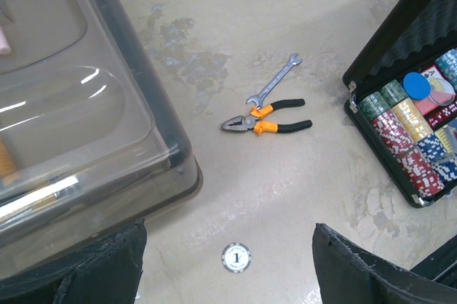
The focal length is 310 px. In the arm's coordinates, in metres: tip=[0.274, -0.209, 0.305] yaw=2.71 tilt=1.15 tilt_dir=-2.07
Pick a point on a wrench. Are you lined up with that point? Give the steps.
Wrench: pixel (255, 98)
Where the gripper would land if lowered vertically: (205, 258)
Offset right in the image ≈ 0.068 m
Offset up in the image ≈ 0.246 m
Image right, in the arm's axes = (cos(yaw), sin(yaw)) = (cos(2.71), sin(2.71)) = (-0.908, 0.418)
Image up, in the arm's axes = (-sin(yaw), cos(yaw)) = (-0.418, -0.908)
Move = offset right * image right + offset up * image up = 0.068 * (-0.908, 0.418) + 0.246 * (-0.418, -0.908) = (-0.165, -0.195) m
Goal = tip + move = (0.274, -0.209) + (-0.165, -0.195) = (0.109, -0.404) m
Distance to move = sqrt((-0.165)^2 + (-0.195)^2) = 0.255 m
Lined up (within 0.02 m)? 0.255 >= 0.02, so no
